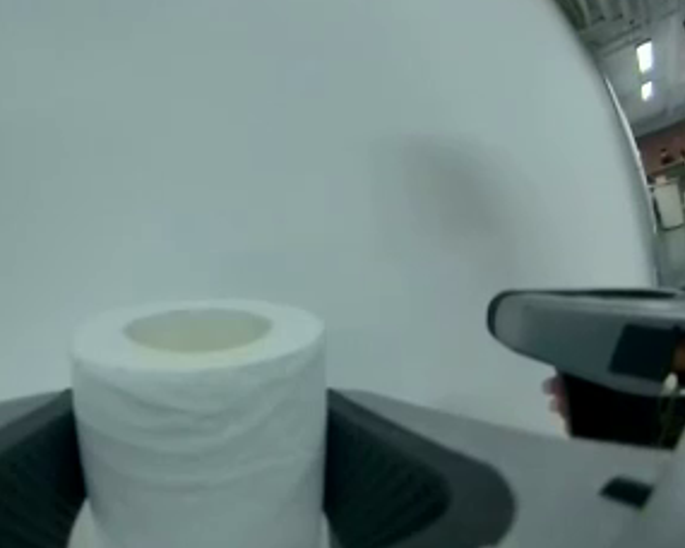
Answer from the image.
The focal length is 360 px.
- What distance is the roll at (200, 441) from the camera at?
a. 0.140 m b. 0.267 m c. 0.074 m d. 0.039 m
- c.
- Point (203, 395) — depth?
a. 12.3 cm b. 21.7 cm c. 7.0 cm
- c.
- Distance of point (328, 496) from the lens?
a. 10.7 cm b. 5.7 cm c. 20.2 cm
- a.
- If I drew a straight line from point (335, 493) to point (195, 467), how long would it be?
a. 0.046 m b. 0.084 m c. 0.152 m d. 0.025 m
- a.
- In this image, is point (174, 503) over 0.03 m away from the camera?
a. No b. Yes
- b.
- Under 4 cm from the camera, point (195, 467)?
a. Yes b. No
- b.
